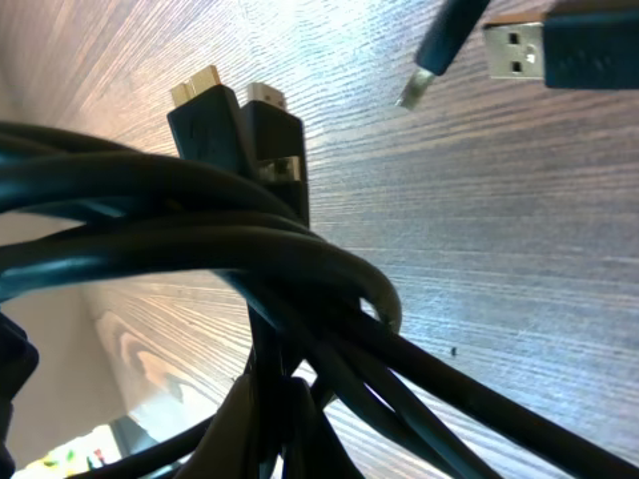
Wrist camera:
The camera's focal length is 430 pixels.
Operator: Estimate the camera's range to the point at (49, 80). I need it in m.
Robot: 0.49 m
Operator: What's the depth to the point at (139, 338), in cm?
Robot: 57 cm
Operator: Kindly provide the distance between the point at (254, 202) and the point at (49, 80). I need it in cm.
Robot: 56 cm
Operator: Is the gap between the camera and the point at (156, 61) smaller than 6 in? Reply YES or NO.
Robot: NO
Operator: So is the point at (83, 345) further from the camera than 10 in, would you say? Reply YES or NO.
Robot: YES
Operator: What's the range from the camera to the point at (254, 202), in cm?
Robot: 6 cm
